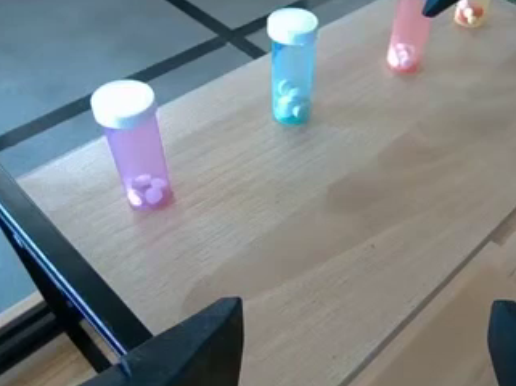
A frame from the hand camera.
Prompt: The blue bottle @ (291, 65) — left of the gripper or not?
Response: yes

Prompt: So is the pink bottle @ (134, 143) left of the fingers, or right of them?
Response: left

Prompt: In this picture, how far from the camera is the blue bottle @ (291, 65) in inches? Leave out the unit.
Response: 11.4

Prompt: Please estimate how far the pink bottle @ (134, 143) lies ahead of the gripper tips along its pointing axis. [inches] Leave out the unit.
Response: 5.4

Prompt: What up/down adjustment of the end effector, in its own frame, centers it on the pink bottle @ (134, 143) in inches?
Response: up by 0.5

